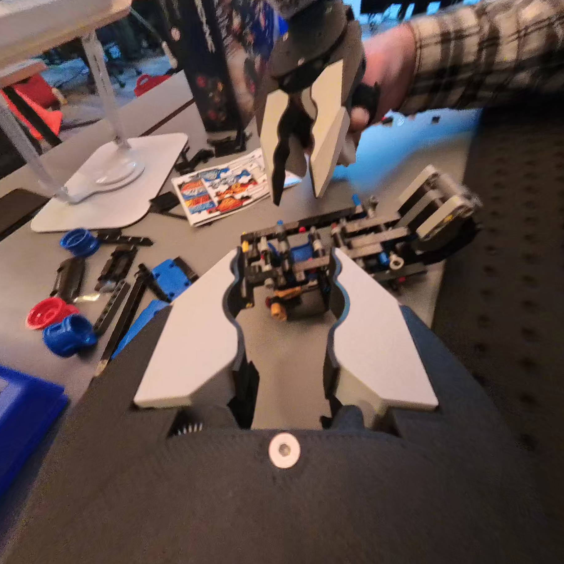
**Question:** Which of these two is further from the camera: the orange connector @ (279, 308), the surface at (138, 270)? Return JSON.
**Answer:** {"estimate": "surface at (138, 270)"}

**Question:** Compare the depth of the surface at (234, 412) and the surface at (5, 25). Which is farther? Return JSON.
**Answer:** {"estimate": "surface at (5, 25)"}

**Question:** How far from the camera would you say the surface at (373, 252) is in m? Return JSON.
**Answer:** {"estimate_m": 0.171}

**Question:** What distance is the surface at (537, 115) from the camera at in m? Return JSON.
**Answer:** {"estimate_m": 0.274}

